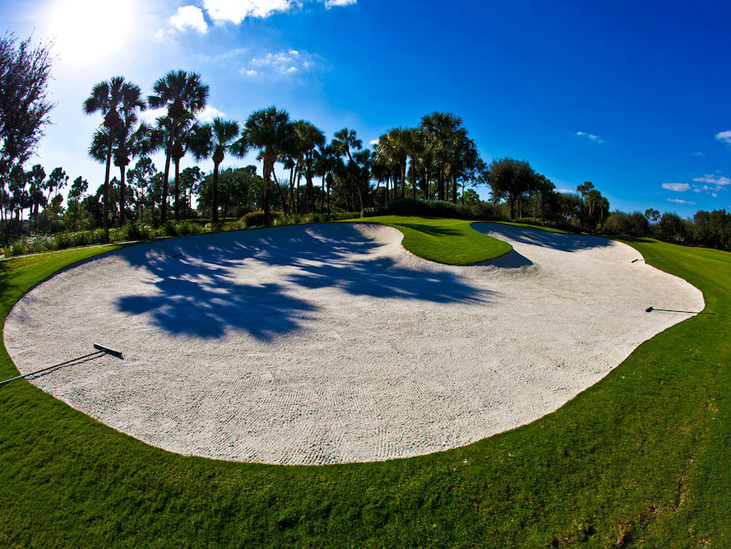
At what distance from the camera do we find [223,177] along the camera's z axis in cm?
6817

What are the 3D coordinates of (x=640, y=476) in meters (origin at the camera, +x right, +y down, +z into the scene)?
(2.88, 2.10, 3.74)

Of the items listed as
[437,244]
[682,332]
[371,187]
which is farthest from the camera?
[371,187]

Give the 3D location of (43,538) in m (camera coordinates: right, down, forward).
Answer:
(-2.75, 2.25, 3.18)

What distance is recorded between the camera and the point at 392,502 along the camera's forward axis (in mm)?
3406

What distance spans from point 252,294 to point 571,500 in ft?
26.4

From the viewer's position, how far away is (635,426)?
4.43 m

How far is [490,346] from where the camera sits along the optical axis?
21.7 ft

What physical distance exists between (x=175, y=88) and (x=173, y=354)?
2921 cm

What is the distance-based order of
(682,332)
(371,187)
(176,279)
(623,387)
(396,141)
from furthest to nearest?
(371,187), (396,141), (176,279), (682,332), (623,387)

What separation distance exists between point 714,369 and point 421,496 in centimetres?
577

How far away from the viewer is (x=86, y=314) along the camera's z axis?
7.96 metres

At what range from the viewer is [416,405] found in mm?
4896

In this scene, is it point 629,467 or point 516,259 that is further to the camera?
point 516,259

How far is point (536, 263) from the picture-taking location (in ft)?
44.6

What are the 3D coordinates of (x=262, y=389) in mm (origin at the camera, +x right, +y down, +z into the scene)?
(-1429, 1606, 5136)

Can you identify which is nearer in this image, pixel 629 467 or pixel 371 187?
pixel 629 467

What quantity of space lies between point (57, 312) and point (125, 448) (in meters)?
5.86

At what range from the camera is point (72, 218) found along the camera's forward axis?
5569cm

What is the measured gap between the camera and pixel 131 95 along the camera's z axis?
27473 mm

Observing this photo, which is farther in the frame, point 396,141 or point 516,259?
point 396,141

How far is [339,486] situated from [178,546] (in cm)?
140

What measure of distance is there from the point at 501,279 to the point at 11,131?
23.2 metres
